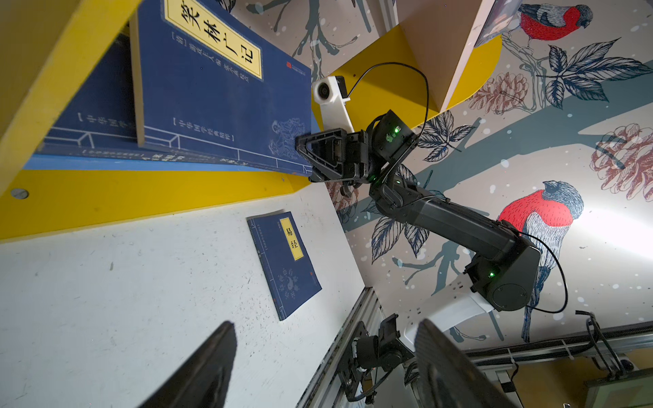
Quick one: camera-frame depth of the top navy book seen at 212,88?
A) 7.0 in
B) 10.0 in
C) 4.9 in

A

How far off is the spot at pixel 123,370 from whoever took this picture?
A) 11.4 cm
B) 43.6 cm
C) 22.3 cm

C

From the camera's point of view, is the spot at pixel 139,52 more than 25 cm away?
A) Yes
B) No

B

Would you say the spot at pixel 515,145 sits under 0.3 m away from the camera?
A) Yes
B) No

B

